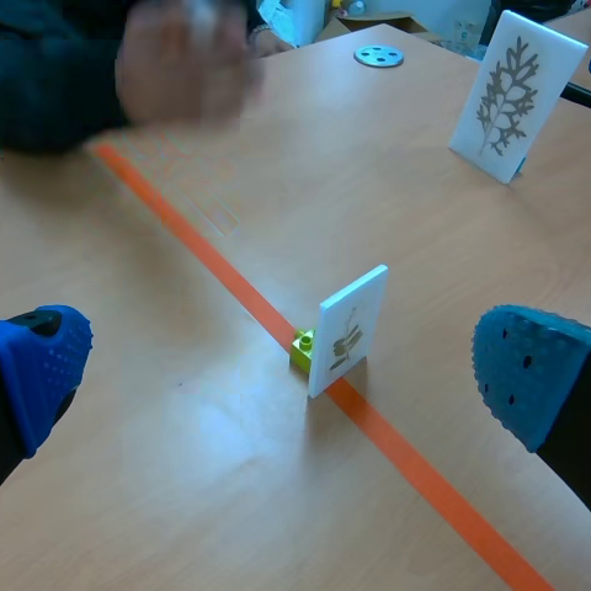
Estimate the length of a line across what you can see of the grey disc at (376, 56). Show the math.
Physical size ≈ 6.7 cm
Edge pixels: (355, 56), (403, 56)
Size in pixels = 403 - 355 = 48 px
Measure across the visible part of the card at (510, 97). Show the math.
Physical size ≈ 8.3 cm
Edge pixels: (476, 80), (548, 116)
Size in pixels = sqrt((548 - 476)^2 + (116 - 80)^2) = 80 px
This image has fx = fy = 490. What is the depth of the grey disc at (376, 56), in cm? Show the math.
Depth = focal length * physical size / size in pixels = 490 * 6.7 / 48 = 68.4 cm
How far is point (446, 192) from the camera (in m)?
0.489
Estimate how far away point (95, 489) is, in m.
0.300
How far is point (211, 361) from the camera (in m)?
0.360
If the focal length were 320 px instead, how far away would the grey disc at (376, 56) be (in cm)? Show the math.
Depth = focal length * physical size / size in pixels = 320 * 6.7 / 48 = 44.7 cm
